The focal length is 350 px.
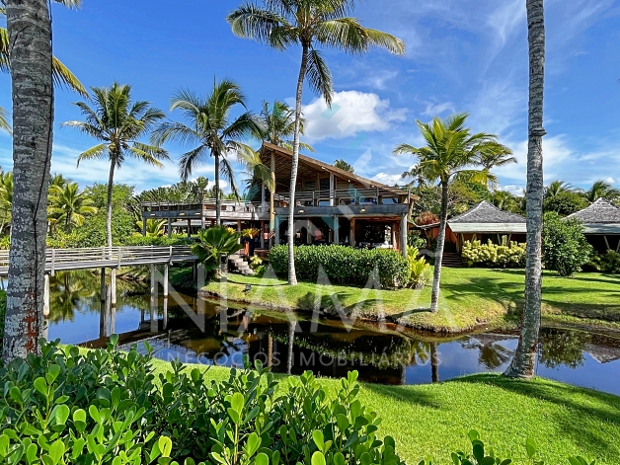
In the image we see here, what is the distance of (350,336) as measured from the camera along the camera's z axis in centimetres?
1087

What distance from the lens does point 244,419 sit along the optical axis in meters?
1.46

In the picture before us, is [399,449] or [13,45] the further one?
[399,449]

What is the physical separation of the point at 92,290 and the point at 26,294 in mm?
20579

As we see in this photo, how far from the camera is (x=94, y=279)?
24565mm

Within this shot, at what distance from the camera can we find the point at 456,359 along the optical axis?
909 cm

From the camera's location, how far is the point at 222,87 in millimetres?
17169

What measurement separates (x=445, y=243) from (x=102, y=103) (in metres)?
25.0

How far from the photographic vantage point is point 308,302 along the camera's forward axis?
44.6ft

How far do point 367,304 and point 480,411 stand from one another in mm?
7800

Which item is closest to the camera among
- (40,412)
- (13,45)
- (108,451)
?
(108,451)

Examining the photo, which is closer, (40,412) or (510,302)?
(40,412)

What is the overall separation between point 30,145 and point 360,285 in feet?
45.5

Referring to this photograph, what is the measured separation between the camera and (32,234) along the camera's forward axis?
8.72 ft

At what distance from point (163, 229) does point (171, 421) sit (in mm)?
33345

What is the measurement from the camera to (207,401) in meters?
1.88

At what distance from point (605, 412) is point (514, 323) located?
7556 mm

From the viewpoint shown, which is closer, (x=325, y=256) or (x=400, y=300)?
(x=400, y=300)

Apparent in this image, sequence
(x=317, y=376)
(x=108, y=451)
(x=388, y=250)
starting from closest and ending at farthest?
(x=108, y=451), (x=317, y=376), (x=388, y=250)

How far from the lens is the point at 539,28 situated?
19.0 feet

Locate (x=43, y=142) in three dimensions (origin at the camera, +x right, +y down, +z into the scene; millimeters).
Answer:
(-2094, -709, 2697)

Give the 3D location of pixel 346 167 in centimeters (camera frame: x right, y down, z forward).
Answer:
(419, -781, 4187)

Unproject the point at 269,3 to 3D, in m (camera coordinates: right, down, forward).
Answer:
(-1.57, -8.68, 13.08)
